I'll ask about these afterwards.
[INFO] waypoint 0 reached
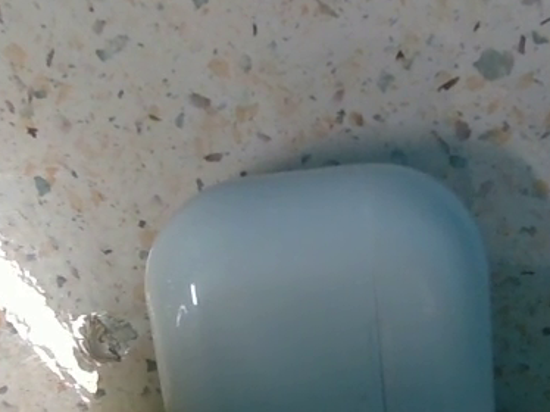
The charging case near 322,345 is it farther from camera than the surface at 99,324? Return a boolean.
false
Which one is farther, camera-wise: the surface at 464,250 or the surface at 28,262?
surface at 28,262
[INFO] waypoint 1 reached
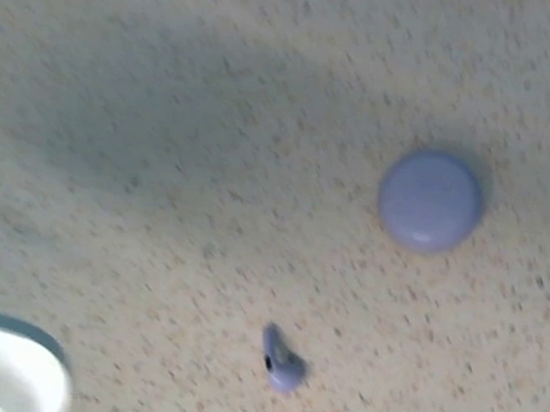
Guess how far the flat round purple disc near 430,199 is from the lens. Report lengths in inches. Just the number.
10.4
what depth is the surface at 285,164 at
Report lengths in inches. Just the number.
12.3
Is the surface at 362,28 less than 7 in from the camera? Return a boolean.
false
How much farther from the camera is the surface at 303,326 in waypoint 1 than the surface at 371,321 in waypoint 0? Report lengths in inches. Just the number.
8.5
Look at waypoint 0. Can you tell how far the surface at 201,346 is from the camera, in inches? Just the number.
2.8
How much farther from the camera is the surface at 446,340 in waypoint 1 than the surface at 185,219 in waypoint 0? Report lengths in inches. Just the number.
7.4
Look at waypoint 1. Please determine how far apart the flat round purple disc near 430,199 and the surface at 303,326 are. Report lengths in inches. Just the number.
3.4
